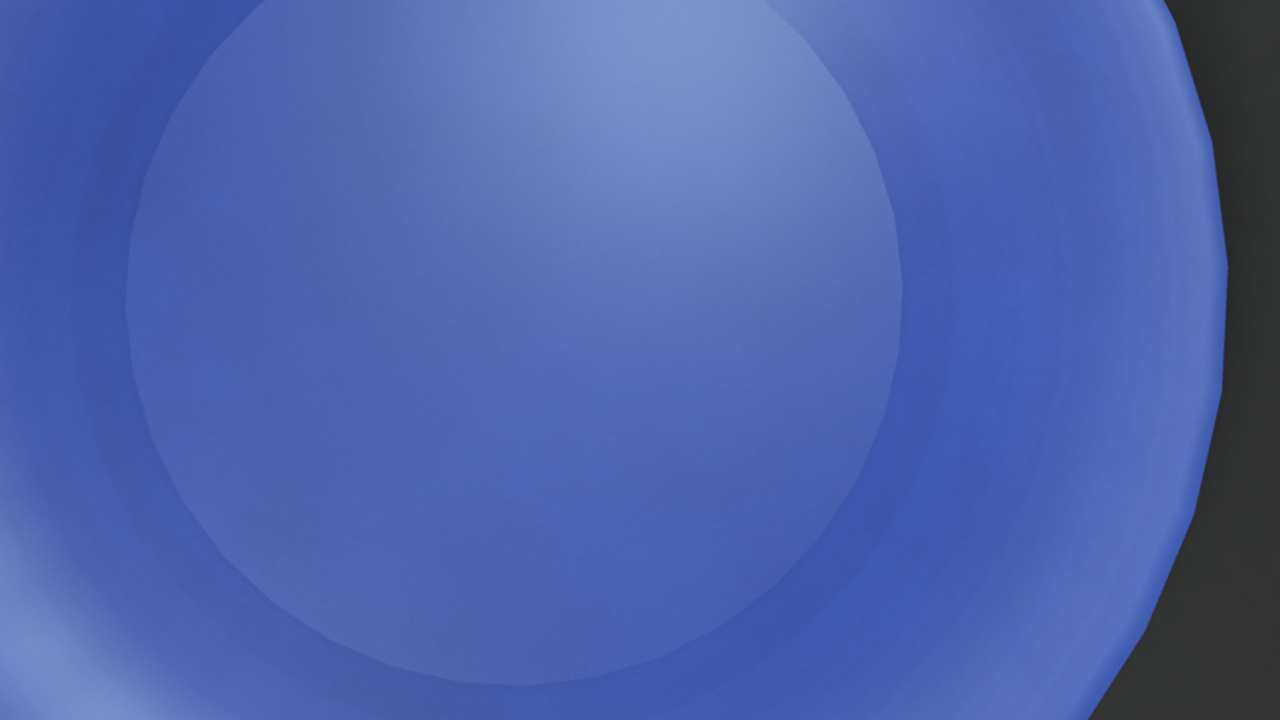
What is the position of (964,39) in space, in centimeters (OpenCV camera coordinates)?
(4.8, -4.7, 27.6)

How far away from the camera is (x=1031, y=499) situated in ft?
0.895

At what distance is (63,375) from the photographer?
279 millimetres

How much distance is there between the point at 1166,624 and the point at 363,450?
12.4 centimetres

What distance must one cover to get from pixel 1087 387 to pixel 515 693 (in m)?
0.095

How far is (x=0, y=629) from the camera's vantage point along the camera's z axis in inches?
10.63

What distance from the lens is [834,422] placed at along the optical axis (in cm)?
28.2

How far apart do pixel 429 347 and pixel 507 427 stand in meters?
0.017

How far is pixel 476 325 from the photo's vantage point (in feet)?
0.926

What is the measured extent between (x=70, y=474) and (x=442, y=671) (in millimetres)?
62

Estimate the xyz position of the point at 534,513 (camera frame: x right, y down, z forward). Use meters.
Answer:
(-0.016, 0.023, 0.282)

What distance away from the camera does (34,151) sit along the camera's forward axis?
27.7cm

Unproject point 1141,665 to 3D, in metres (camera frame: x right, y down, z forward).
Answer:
(0.076, 0.046, 0.285)

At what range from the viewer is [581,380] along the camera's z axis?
11.11 inches

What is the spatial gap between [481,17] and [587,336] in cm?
5.1

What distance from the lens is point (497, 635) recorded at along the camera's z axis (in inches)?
11.08

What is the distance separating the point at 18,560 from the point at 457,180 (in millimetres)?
85

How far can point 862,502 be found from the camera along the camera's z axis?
0.922 feet
